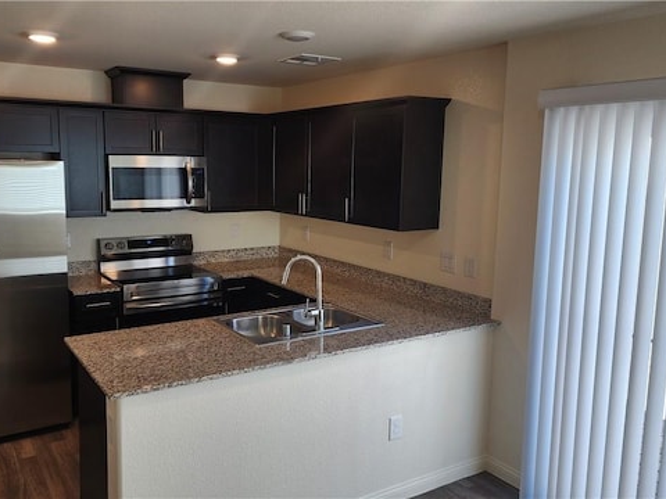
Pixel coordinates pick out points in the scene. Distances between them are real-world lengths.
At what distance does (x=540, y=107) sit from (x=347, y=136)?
1174mm

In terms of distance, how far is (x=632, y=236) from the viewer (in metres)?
2.56

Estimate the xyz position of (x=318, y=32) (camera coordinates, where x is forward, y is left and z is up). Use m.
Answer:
(2.79, 0.07, 1.01)

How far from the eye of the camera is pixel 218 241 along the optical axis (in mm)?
4815

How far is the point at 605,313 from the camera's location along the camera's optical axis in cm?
268

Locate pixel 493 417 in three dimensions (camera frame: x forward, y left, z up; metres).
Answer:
(3.31, -0.87, -0.91)

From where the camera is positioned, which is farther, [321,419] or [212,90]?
[212,90]

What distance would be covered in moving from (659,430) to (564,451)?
50 centimetres

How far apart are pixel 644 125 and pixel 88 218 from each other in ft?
11.3

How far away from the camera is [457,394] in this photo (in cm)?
319

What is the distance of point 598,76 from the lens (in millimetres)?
2674

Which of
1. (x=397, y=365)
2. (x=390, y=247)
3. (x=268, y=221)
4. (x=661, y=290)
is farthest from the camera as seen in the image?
(x=268, y=221)

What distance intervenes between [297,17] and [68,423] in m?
2.86

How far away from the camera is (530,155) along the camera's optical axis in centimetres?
299

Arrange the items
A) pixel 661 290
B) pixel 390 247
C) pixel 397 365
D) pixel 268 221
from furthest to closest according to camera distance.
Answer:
1. pixel 268 221
2. pixel 390 247
3. pixel 397 365
4. pixel 661 290

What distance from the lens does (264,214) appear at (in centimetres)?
503

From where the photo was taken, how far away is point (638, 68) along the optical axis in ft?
8.29

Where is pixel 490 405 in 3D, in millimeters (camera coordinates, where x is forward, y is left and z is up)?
(3325, -854, -851)

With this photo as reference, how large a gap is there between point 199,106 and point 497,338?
9.05 ft

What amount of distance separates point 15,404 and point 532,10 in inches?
137

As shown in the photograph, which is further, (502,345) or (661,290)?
(502,345)

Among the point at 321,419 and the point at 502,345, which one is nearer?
the point at 321,419

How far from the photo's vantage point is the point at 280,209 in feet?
14.5
